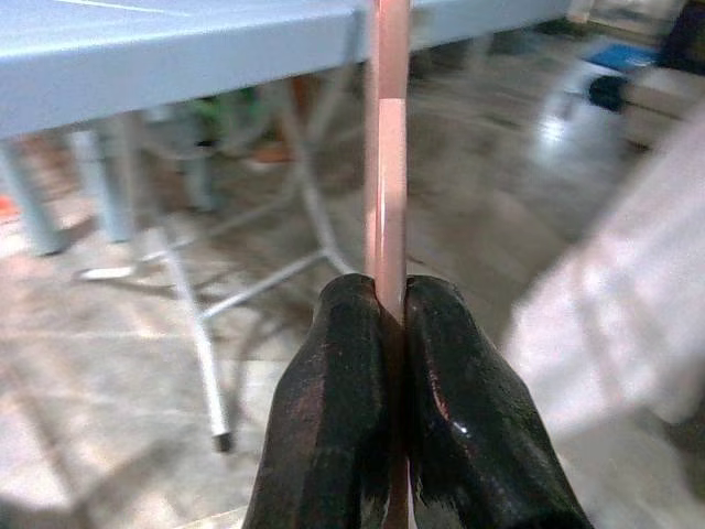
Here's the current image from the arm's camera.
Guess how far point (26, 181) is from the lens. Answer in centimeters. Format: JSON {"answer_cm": 103.7}
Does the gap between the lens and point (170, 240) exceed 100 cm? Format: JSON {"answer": false}
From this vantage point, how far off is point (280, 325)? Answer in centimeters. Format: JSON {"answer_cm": 103.4}
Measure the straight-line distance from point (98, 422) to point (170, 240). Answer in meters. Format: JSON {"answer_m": 0.390}
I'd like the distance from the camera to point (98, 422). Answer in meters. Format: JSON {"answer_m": 0.858}
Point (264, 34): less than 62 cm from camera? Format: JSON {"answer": true}
